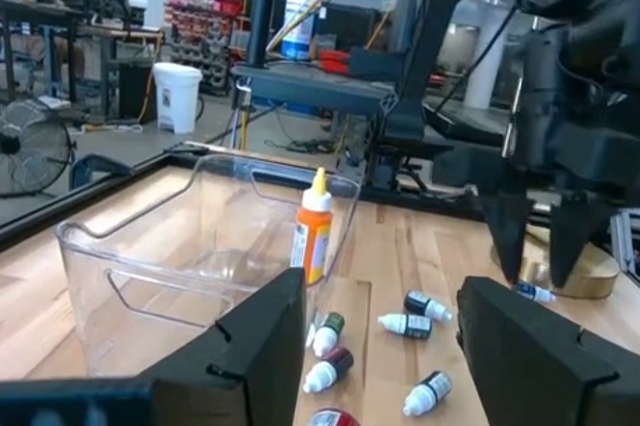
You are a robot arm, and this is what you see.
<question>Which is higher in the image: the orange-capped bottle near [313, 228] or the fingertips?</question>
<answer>The orange-capped bottle near [313, 228] is higher in the image.</answer>
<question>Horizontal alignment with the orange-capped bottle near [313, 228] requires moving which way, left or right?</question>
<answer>Left, no doubt.</answer>
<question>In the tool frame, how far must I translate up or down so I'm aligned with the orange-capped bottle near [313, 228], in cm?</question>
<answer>The gripper should go 7.6 cm down.</answer>
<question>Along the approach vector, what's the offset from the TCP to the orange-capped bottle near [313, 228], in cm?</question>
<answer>Around 22.7 cm to go.</answer>
